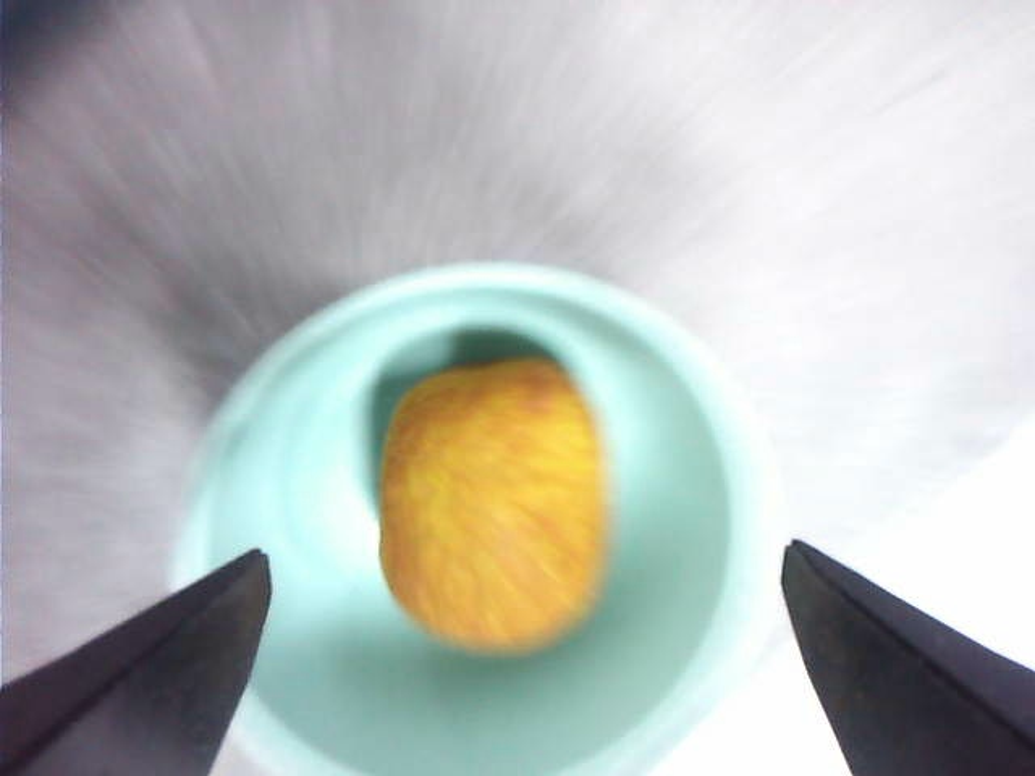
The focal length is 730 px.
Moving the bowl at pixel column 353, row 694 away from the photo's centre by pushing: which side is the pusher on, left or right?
Right

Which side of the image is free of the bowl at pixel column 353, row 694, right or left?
Right

